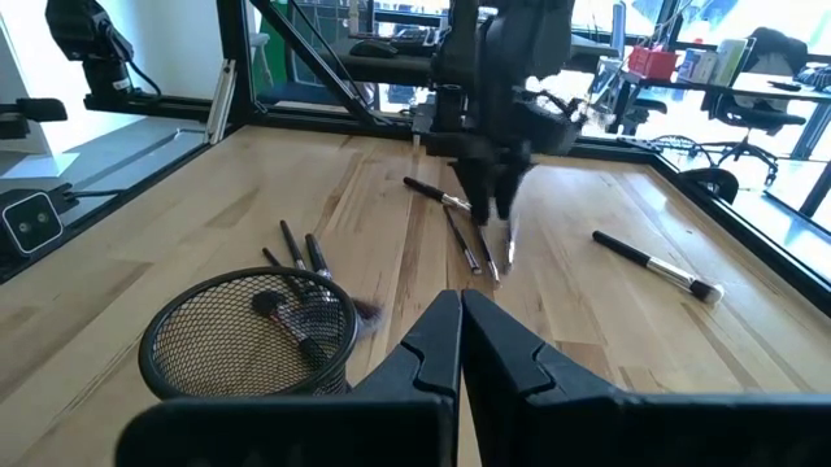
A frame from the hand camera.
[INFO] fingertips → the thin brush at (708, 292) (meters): 0.39
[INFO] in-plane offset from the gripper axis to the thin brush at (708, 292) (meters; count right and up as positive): 0.26, -0.14
